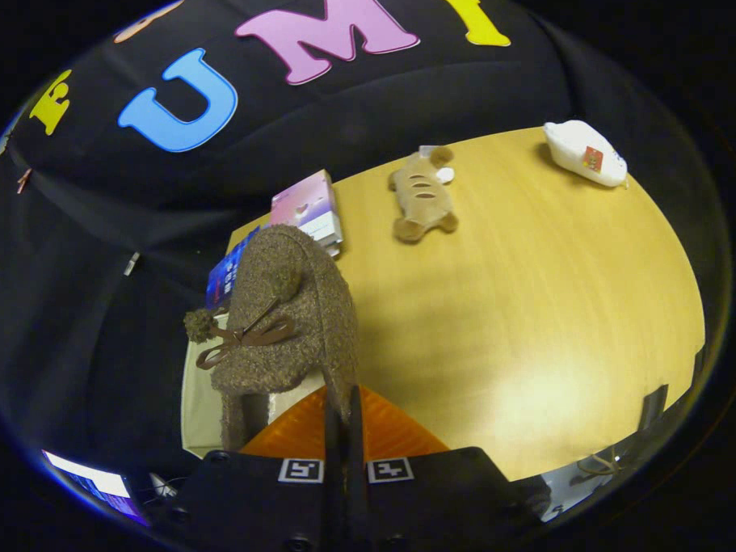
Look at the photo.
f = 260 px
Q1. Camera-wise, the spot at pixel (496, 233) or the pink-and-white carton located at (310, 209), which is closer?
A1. The spot at pixel (496, 233) sits closer.

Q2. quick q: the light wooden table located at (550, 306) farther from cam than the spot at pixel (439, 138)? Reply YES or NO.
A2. NO

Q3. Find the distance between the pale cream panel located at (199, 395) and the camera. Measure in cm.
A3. Roughly 34.5cm.

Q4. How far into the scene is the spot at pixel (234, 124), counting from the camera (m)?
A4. Maybe 0.525m.

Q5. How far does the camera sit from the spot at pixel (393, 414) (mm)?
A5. The spot at pixel (393, 414) sits about 103mm away.

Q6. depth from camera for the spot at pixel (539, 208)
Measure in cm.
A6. The camera is 40.9cm from the spot at pixel (539, 208).

